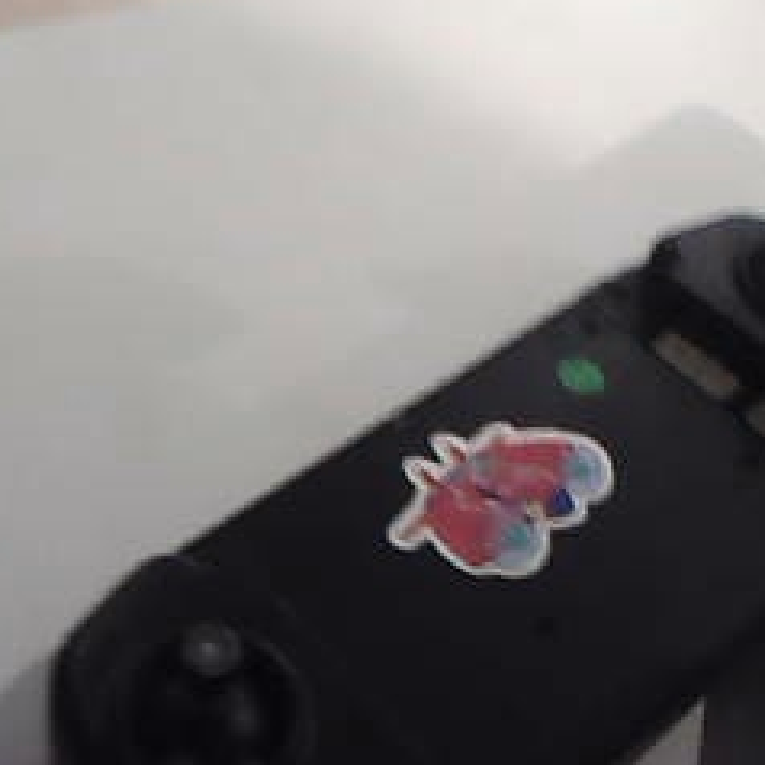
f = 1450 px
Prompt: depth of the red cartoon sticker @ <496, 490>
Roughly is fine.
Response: around 29 cm

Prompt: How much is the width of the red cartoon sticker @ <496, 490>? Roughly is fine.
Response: around 4 cm

